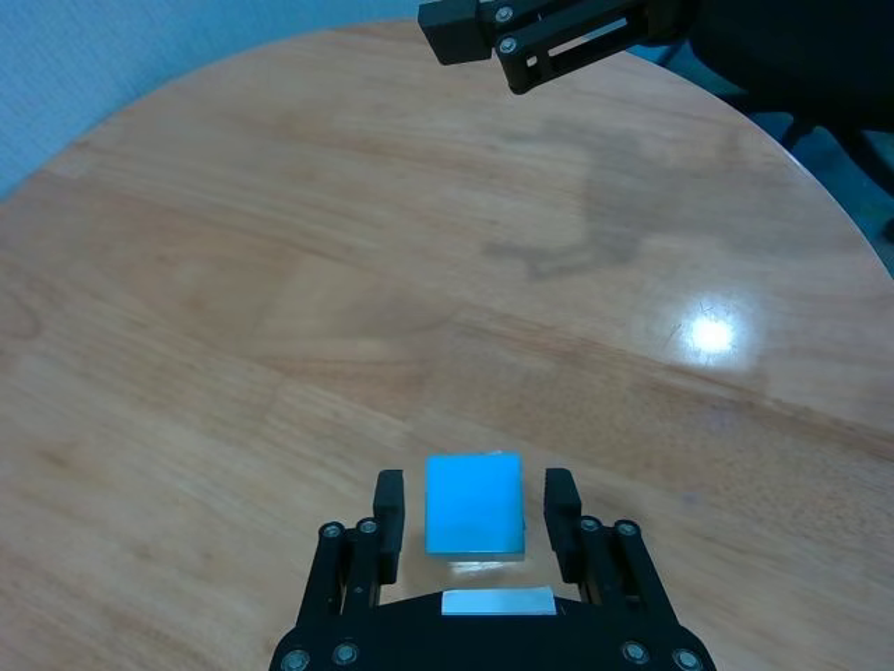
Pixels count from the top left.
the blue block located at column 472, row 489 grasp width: 3 centimeters
